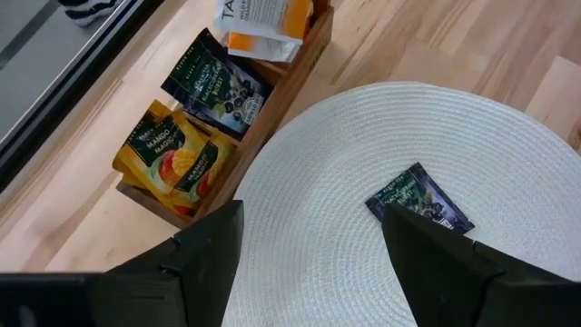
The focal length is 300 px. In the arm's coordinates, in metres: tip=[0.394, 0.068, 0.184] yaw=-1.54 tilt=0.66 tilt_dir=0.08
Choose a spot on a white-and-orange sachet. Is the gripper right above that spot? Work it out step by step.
White-and-orange sachet: pixel (259, 22)
Spot straight below the gripper: (312, 243)
Gap right in the image ≈ -0.044 m
Gap up in the image ≈ 0.186 m
Image right, in the arm's axes = (cos(yaw), sin(yaw)) = (cos(-1.54), sin(-1.54)) = (0.031, -1.000)
Image up, in the arm's axes = (-sin(yaw), cos(yaw)) = (1.000, 0.031)
Move = gap right * image right + gap up * image up = -0.044 * (0.031, -1.000) + 0.186 * (1.000, 0.031) = (0.185, 0.050) m
Goal = tip + move = (0.394, 0.068) + (0.185, 0.050) = (0.579, 0.118) m
Length of the move = sqrt(0.185^2 + 0.050^2) = 0.192 m
Lined up (within 0.02 m)? 0.192 >= 0.02, so no
